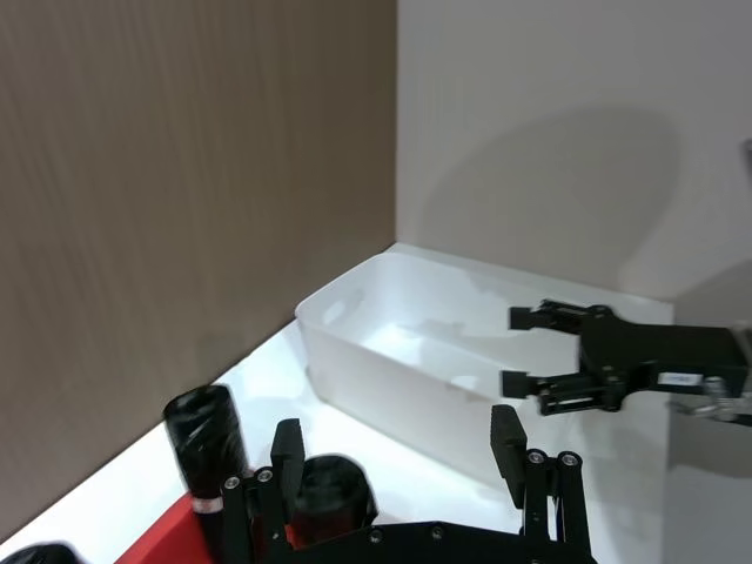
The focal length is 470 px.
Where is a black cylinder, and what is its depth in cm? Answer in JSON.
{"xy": [200, 417], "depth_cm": 30.7}
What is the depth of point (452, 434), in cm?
43.4
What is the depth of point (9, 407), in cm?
38.3
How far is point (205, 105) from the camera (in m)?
0.48
